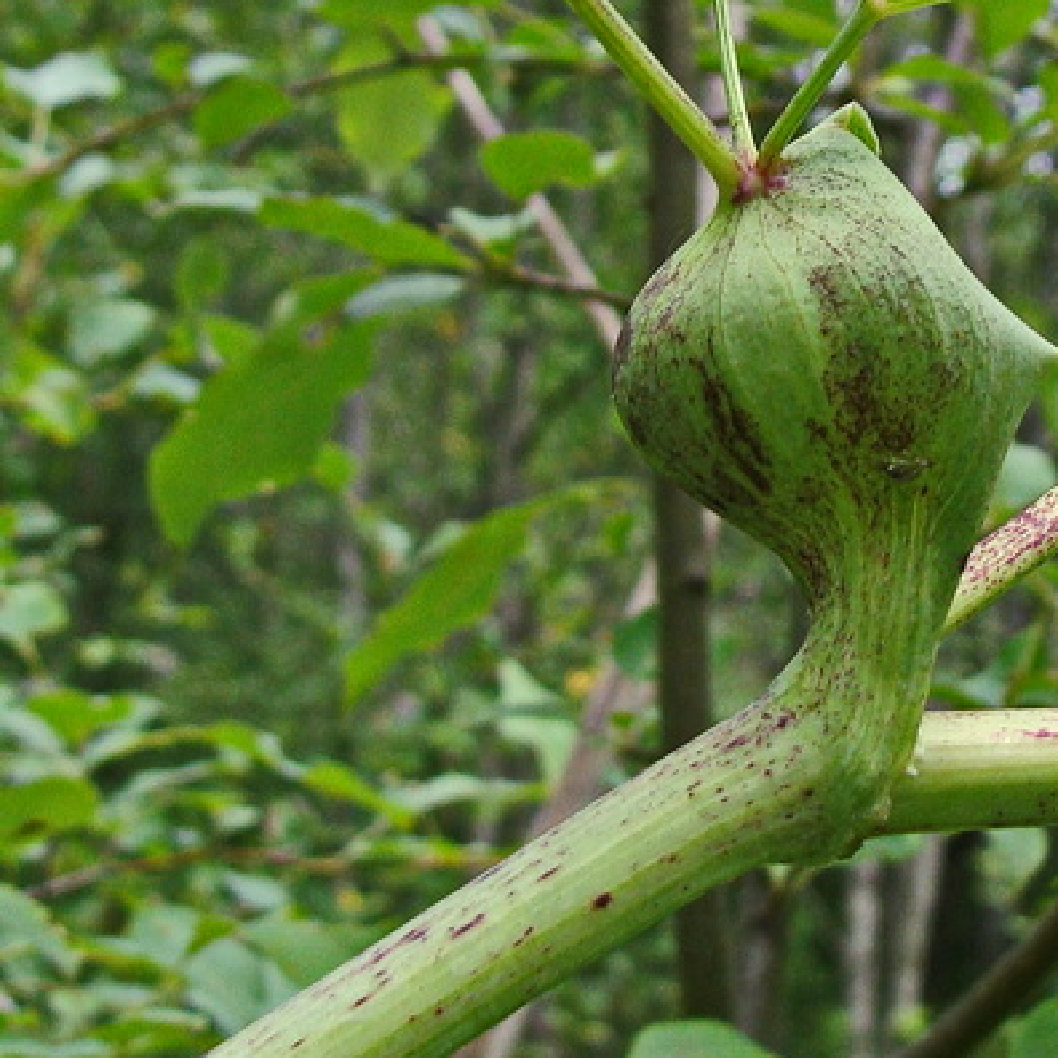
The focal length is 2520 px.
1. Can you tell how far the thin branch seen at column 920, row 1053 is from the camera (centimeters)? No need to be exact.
Close to 59 cm.
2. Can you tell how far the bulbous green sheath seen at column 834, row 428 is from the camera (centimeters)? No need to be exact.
Close to 27 cm.
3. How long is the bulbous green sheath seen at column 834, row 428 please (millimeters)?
I'd guess 73 mm.
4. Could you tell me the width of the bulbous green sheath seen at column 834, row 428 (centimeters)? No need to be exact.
My estimate is 4 cm.
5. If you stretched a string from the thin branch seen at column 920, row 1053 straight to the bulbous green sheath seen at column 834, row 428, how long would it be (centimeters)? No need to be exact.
Somewhere around 36 cm.
